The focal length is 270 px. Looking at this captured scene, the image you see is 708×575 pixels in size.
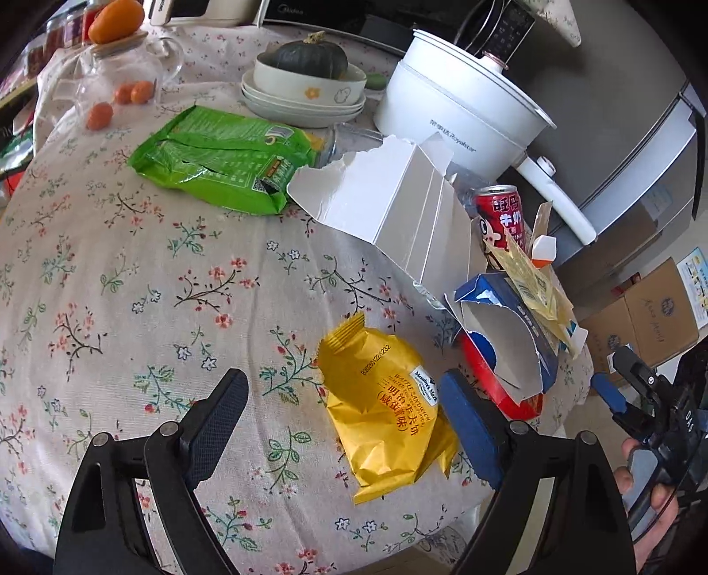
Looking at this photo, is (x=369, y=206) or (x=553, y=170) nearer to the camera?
(x=369, y=206)

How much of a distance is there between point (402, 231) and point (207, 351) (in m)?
0.140

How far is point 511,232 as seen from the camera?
237 mm

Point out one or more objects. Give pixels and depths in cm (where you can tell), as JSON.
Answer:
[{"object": "glass jar", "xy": [119, 74]}, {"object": "yellow wrapper", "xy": [385, 411], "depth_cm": 15.0}, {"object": "squash", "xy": [309, 71], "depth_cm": 24.0}, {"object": "grey fridge", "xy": [620, 110]}, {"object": "floral tablecloth", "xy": [110, 283]}, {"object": "green bag", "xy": [217, 159], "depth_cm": 20.3}]

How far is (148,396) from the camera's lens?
0.123m

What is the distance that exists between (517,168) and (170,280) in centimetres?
46.9

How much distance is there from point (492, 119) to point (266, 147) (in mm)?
257

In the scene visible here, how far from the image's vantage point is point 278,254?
0.202 m

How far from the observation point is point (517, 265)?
0.662 feet

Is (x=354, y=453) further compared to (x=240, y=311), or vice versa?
(x=240, y=311)

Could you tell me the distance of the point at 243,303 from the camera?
6.85 inches

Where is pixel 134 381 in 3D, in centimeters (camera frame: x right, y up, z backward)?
(-12.9, -5.1, -12.3)

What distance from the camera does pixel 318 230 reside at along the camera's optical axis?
0.743 feet

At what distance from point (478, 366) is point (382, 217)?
13.0 centimetres

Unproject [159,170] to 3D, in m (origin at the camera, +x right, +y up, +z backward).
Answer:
(-0.173, 0.119, -0.187)

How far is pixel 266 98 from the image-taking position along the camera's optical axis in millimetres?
246

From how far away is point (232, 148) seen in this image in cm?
21.7
